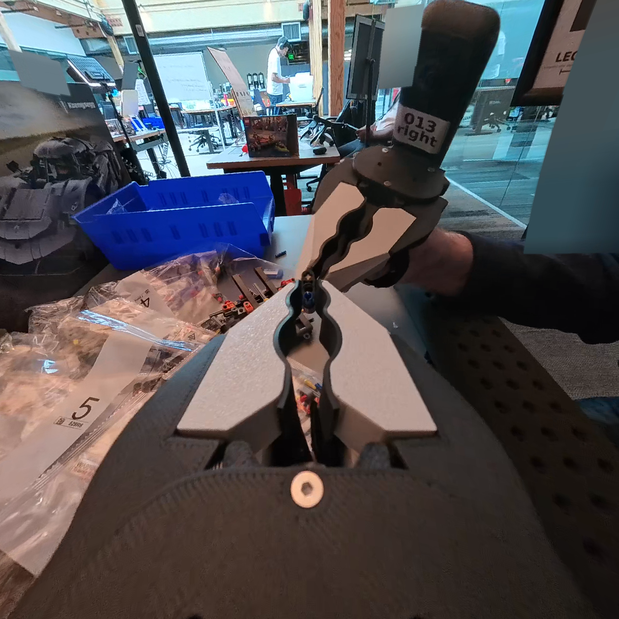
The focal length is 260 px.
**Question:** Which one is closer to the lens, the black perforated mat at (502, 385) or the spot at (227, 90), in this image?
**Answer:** black perforated mat at (502, 385)

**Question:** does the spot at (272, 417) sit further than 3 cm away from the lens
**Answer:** Yes

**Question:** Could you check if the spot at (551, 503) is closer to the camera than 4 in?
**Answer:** No

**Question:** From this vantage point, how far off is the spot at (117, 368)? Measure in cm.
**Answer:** 24.9

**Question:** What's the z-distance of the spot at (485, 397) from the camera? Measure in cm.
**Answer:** 21.6

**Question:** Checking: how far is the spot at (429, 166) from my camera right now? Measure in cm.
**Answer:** 20.5

